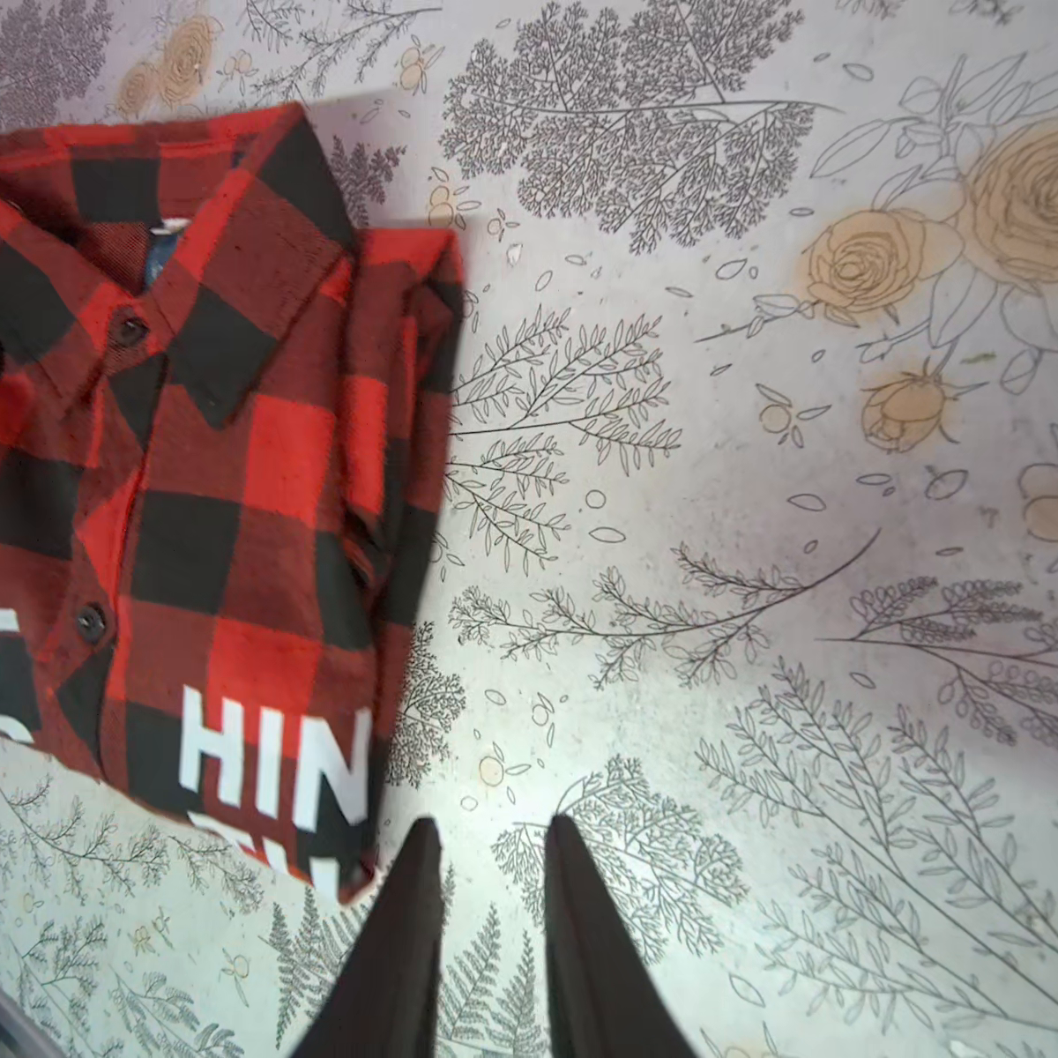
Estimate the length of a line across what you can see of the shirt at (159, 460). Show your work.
Physical span ~ 24.5 cm
Edges: (28, 743), (313, 132)
Apparent span = sqrt((313 - 28)**2 + (743 - 132)**2) = 674 px
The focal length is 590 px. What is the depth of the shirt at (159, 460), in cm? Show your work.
Depth = focal length * physical span / apparent span = 590 * 24.5 / 674 = 21.4 cm
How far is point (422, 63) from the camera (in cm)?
23.4
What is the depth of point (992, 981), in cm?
13.7
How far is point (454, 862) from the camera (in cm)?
20.1
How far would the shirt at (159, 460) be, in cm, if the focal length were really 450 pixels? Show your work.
Depth = focal length * physical span / apparent span = 450 * 24.5 / 674 = 16.4 cm
